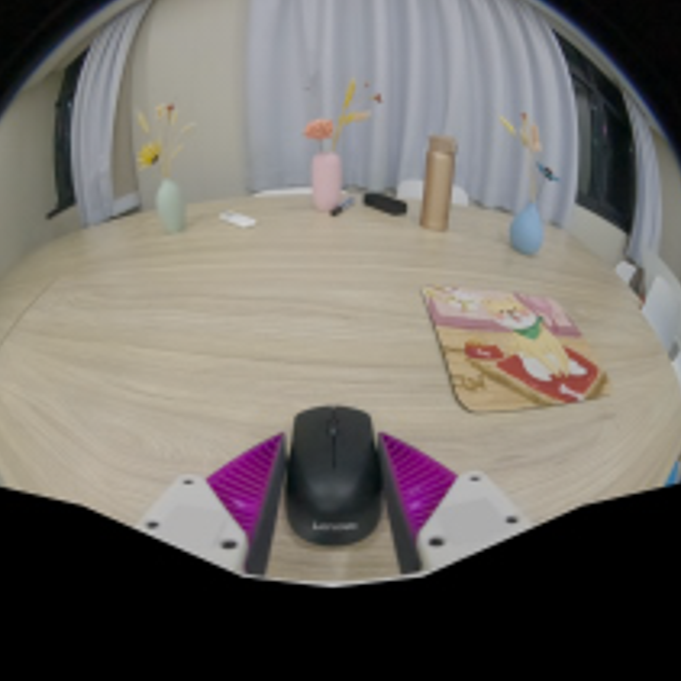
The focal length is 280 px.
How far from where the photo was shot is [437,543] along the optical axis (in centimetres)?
6.7

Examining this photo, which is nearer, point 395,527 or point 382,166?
point 395,527

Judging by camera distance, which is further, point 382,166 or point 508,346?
point 382,166

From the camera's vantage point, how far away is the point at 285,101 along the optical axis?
2.732 feet

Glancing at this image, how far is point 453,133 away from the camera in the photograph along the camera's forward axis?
2.974 feet

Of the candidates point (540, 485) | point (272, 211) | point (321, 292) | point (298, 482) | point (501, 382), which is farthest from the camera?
point (272, 211)

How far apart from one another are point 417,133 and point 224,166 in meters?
0.876

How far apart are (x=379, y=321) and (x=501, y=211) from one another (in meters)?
1.324

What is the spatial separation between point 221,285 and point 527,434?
410 mm

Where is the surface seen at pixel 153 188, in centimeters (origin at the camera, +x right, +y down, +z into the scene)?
(-97.0, -78.2, 105.9)

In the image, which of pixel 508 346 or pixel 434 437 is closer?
pixel 434 437

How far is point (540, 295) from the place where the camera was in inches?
15.18

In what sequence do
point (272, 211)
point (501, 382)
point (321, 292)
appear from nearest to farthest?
point (501, 382) → point (321, 292) → point (272, 211)

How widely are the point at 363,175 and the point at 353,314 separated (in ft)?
3.359

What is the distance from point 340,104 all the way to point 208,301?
1.040m

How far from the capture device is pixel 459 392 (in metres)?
0.236

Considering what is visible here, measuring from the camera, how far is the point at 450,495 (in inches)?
3.46

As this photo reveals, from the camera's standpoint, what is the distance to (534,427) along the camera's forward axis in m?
0.206

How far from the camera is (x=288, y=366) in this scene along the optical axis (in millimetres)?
261

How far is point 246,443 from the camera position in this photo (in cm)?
19.7

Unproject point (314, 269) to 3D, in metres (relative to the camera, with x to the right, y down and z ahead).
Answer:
(-0.038, -0.105, 0.407)

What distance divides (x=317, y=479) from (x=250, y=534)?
56 mm

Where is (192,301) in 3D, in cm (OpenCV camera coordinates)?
(-19.9, -5.1, 34.0)
